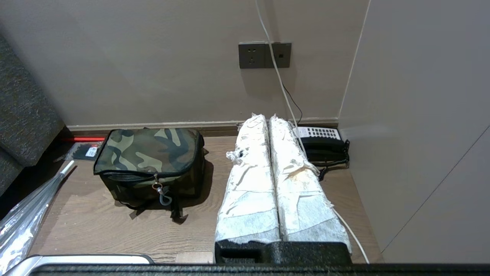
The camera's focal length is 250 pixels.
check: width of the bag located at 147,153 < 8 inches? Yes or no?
no
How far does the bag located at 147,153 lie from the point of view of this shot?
The estimated depth of the bag located at 147,153 from the camera is 782 millimeters.
